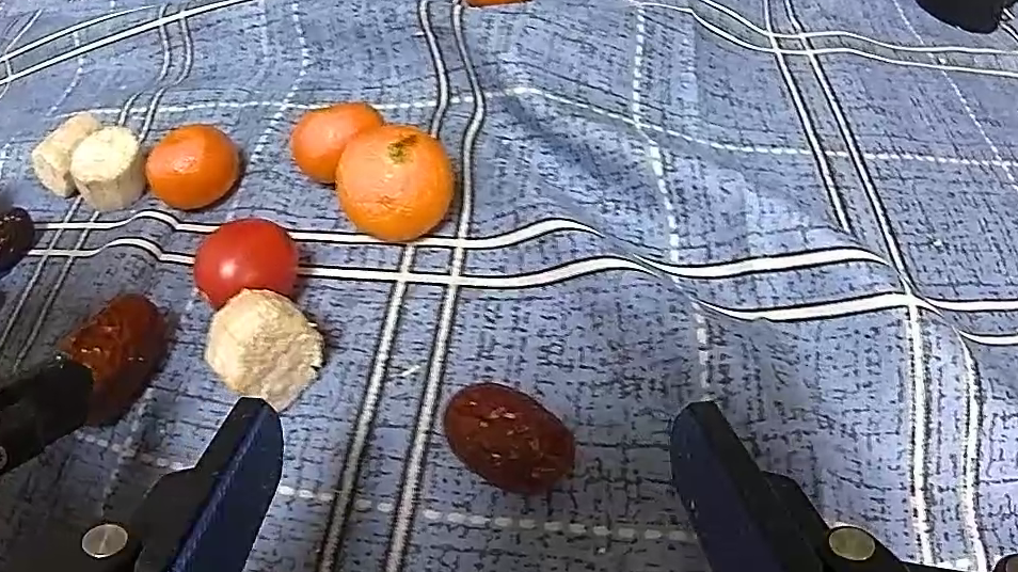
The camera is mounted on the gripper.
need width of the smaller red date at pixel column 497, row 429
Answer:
0.8 inches
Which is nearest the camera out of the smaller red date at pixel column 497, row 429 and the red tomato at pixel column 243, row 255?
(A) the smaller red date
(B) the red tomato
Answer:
(A)
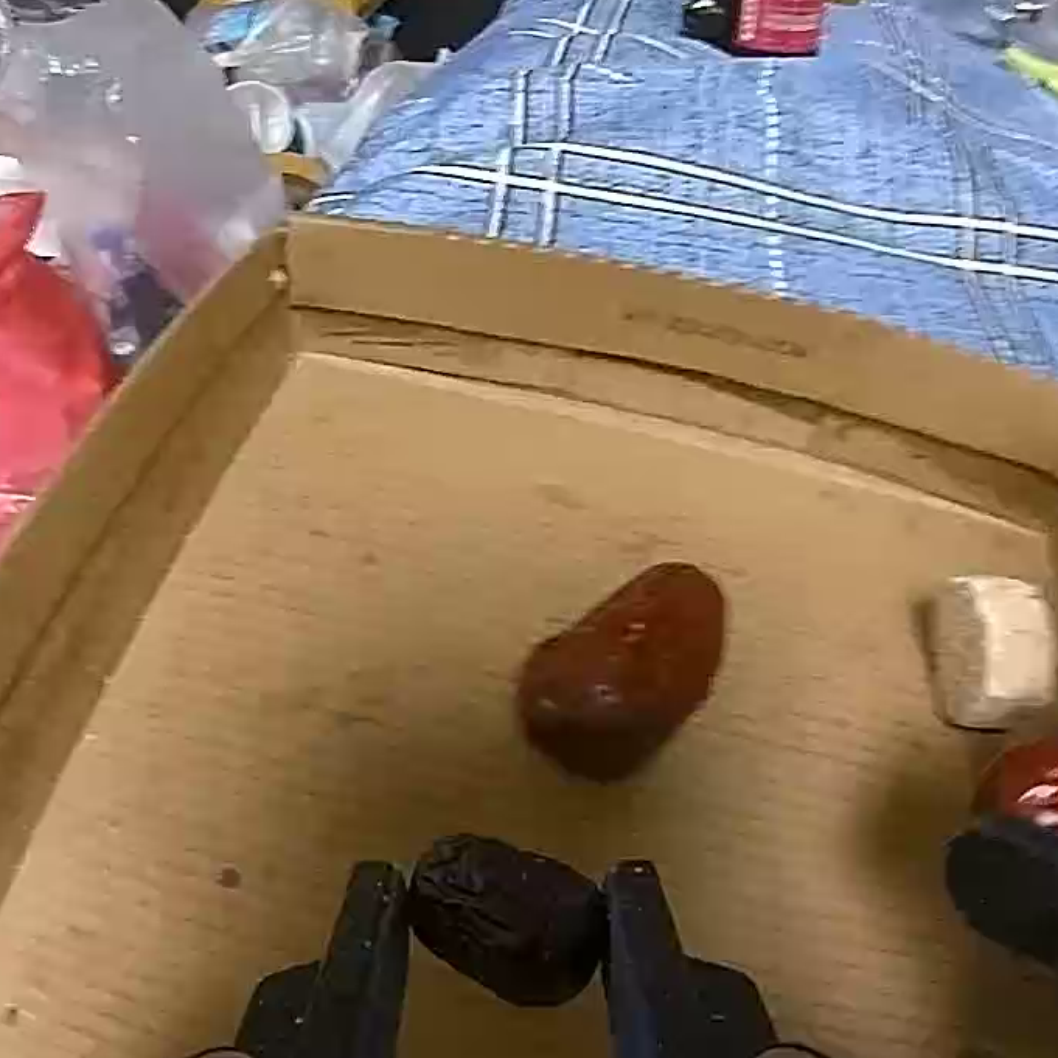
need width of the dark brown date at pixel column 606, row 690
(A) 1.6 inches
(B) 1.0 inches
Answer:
(B)
